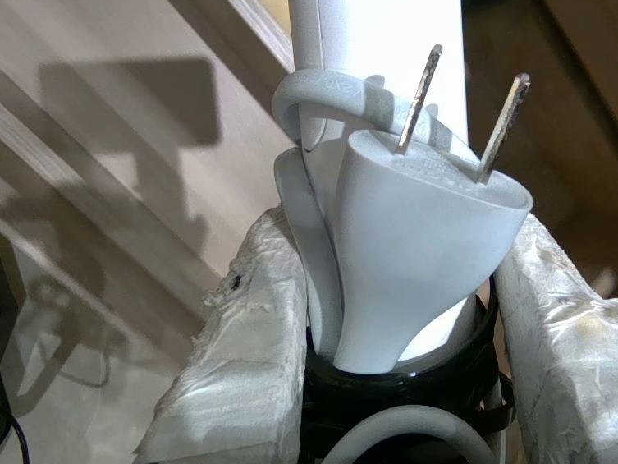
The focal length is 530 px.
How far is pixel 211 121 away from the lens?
1.682ft

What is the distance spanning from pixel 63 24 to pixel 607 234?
58.1 cm

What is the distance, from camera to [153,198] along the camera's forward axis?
513 mm

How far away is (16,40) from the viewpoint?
1.547ft

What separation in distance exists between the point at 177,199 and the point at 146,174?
35mm

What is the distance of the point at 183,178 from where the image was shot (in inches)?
20.34

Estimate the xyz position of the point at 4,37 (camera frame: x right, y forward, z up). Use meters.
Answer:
(-0.249, 0.469, 0.160)

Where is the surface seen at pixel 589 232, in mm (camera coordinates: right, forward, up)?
(322, 587, 0)

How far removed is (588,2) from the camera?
34.7 centimetres

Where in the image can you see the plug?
(420,231)

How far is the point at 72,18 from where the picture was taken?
478mm

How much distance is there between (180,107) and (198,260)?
5.64 inches

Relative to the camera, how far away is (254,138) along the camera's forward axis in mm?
523

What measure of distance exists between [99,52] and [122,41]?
0.071ft

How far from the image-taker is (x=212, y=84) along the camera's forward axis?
507 mm
